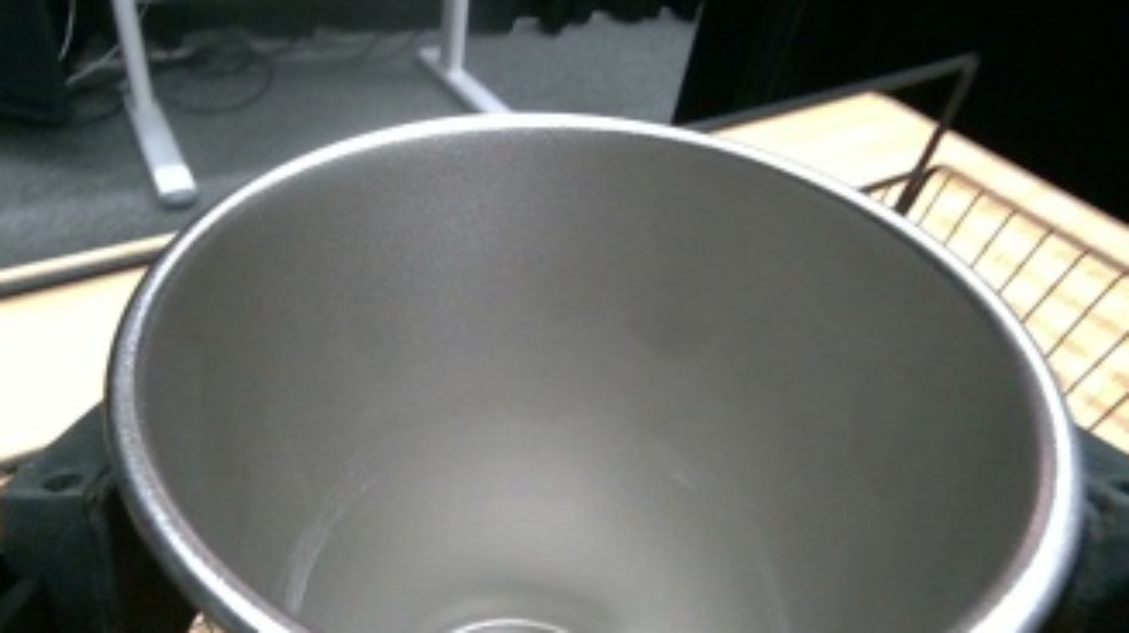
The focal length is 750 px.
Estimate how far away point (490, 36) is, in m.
2.067
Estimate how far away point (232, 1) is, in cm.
184.4
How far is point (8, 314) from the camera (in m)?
0.283
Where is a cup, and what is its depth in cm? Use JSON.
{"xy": [593, 442], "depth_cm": 11.7}
